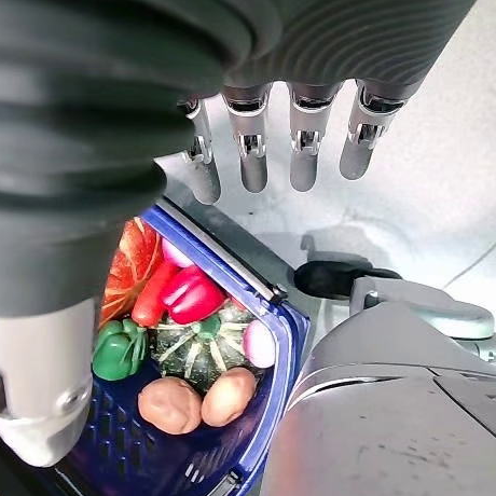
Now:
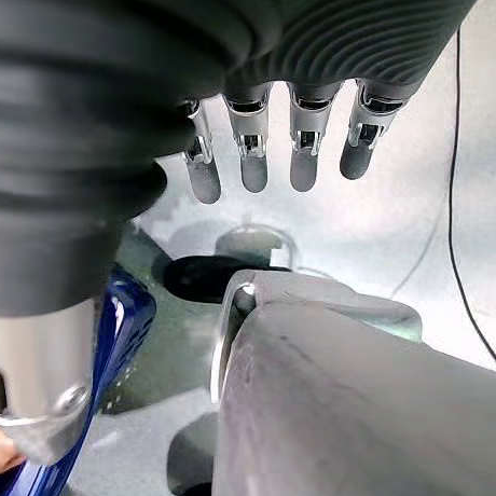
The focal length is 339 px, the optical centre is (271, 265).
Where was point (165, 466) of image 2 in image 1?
hidden
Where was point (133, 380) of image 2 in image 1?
hidden
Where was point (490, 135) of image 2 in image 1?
out of view
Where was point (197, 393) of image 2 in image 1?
hidden
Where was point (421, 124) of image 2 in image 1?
out of view
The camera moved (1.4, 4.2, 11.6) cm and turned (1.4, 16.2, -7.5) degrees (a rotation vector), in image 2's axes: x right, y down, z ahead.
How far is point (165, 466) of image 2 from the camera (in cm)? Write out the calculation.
Same point in image 1: hidden, so can't triangulate
Depth by eye ≈ 54.9 cm
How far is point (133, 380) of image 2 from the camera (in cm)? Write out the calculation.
Same point in image 1: hidden, so can't triangulate
Depth by eye ≈ 54.0 cm
